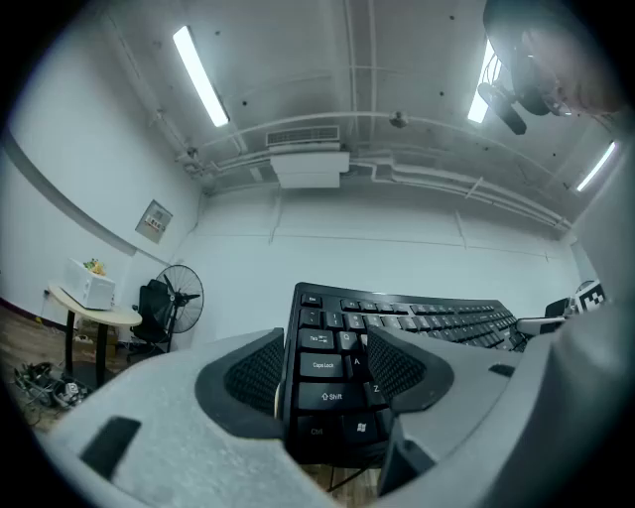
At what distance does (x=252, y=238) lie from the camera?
1.98 metres

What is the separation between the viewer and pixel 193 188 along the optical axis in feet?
7.09

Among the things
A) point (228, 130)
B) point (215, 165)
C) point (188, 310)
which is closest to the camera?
point (188, 310)

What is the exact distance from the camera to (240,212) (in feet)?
7.34

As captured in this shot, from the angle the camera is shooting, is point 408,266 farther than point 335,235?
No

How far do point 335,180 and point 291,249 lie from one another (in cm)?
106.8

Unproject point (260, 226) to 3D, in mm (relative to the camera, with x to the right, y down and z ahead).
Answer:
(-865, -389, 2051)

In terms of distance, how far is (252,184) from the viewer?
230.4cm

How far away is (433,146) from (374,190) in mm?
1118

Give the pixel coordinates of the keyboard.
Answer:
(333, 342)

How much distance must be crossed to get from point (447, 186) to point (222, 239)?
322.6 cm

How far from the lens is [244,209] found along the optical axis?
7.394 feet

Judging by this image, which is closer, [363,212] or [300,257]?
[300,257]

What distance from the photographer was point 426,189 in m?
2.03

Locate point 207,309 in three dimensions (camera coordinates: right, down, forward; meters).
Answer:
(-1.471, 0.723, 1.624)

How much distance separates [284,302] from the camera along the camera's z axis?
1566 millimetres

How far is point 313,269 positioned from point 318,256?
0.17 meters

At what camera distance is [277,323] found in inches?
58.11
